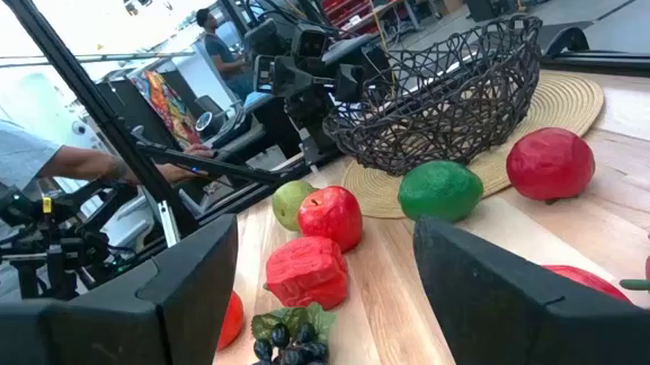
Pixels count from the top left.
Suppose the small red fruit at (551, 159) is rotated so it points at the red apple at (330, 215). Does it then point right or left in the camera's view? -> Left
Pushing the small red fruit at (551, 159) rightward: does that bring it nearer the image centre? -> No
Using top-left origin pixel coordinates, which of the pepper at (305, 267) or the small red fruit at (551, 159) has the minimum vertical coordinate? -> The small red fruit
If fog creeps into the image from the top edge, which of the small red fruit at (551, 159) or the red apple is swallowed first? -> The small red fruit
